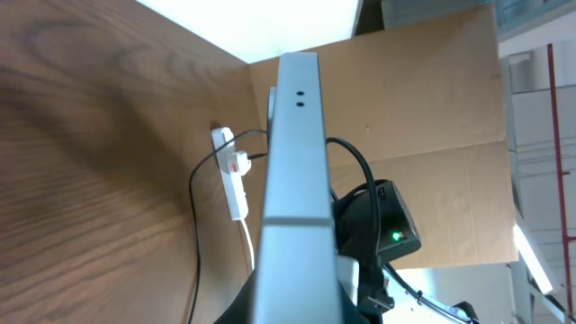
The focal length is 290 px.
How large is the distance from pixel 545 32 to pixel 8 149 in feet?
11.46

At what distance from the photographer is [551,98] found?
285.6cm

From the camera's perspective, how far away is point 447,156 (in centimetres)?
96.1

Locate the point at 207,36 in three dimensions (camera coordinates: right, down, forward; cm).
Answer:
(-19.0, -28.9, 66.6)

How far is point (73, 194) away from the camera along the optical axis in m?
0.28

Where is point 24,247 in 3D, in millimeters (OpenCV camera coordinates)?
(-214, 69, 233)

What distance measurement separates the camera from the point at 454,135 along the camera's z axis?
94.7cm

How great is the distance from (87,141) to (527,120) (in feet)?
12.19

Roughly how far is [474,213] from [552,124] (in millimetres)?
2808

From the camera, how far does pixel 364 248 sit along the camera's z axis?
0.781ft

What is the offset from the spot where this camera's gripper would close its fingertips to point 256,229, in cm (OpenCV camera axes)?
(-9.5, 15.3, 71.9)

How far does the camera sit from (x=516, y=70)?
120.31 inches

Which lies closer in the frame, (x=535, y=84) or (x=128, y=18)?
(x=128, y=18)

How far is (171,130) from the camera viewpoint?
1.554ft

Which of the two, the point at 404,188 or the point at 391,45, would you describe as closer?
the point at 391,45

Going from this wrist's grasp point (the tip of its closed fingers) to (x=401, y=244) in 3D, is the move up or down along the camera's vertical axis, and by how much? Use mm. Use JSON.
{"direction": "down", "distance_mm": 36}

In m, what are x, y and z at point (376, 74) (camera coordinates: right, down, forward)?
(0.280, -0.288, 0.950)

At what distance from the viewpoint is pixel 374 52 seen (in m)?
0.94

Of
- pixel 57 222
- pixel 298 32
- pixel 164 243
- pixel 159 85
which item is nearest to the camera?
pixel 57 222

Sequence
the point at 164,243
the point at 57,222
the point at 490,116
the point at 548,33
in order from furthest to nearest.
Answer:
1. the point at 548,33
2. the point at 490,116
3. the point at 164,243
4. the point at 57,222

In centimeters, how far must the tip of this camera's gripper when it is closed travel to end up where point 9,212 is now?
25.6

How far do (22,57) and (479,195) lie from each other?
44.74 inches

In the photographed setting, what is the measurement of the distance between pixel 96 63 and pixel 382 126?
2.731 ft

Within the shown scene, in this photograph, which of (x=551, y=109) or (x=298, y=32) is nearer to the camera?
(x=298, y=32)

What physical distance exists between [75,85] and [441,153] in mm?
981

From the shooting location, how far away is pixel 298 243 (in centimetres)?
6.9

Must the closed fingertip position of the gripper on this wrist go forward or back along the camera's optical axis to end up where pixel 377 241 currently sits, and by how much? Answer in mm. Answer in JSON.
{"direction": "forward", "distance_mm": 143}
